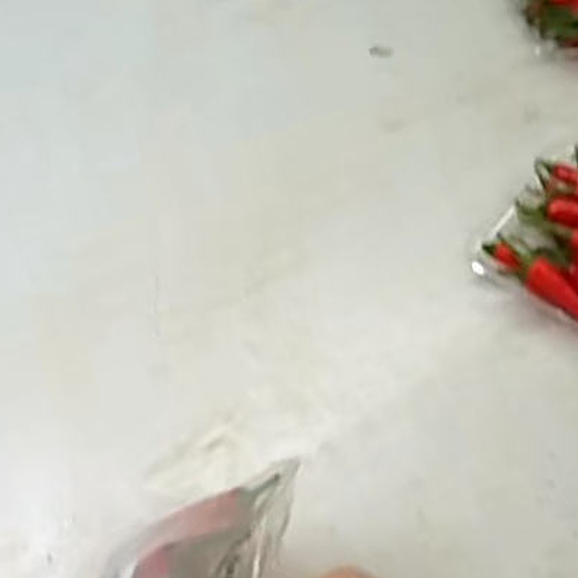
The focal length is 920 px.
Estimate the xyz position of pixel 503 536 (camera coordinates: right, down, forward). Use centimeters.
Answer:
(10.3, 11.9, 45.6)

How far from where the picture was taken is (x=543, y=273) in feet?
1.689

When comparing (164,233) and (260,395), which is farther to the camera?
(164,233)

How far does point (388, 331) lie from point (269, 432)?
0.285ft

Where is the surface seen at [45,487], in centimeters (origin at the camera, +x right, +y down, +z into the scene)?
(-12.1, 9.8, 45.9)

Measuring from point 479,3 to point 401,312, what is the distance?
0.940 feet

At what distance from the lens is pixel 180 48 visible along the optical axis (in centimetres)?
66.0

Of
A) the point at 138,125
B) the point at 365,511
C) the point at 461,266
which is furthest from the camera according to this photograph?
the point at 138,125

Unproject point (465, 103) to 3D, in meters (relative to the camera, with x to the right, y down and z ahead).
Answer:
(0.119, -0.125, 0.623)

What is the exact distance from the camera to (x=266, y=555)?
0.350 metres

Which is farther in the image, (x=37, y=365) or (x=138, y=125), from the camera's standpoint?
(x=138, y=125)

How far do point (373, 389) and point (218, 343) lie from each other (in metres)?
0.089

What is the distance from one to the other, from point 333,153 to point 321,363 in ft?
0.544

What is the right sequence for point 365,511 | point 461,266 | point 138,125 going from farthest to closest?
point 138,125 > point 461,266 > point 365,511

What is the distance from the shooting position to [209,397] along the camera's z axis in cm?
49.5

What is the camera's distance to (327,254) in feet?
1.799

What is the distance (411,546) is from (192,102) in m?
0.327

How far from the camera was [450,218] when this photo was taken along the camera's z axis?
0.563m

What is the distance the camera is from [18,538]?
17.46 inches

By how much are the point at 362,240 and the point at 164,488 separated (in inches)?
7.52

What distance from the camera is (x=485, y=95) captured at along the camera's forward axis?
628 millimetres

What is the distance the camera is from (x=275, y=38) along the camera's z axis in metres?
0.671

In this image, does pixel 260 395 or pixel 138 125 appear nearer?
pixel 260 395
